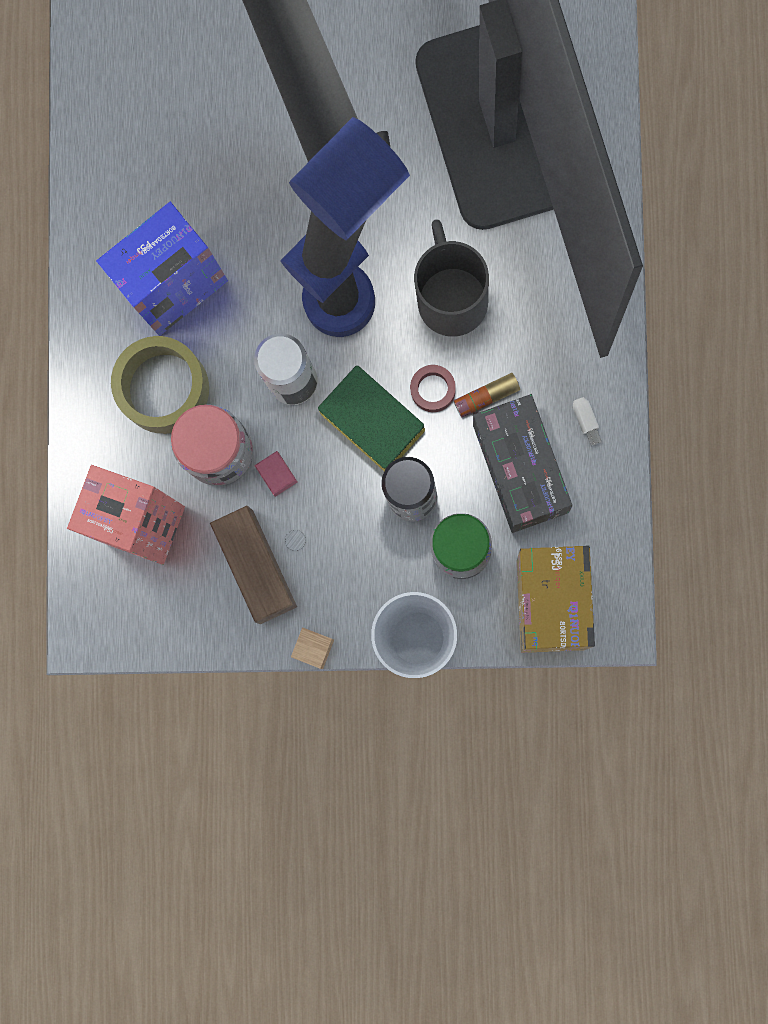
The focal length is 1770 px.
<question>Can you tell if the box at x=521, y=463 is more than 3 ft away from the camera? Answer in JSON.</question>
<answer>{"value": true}</answer>
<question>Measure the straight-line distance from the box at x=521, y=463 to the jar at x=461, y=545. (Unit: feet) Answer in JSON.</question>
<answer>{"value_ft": 0.3}</answer>
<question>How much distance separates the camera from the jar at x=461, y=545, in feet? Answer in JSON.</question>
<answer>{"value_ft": 5.9}</answer>
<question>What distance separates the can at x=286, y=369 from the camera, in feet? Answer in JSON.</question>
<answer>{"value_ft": 5.8}</answer>
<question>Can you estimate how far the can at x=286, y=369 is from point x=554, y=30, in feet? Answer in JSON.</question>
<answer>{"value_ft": 1.6}</answer>
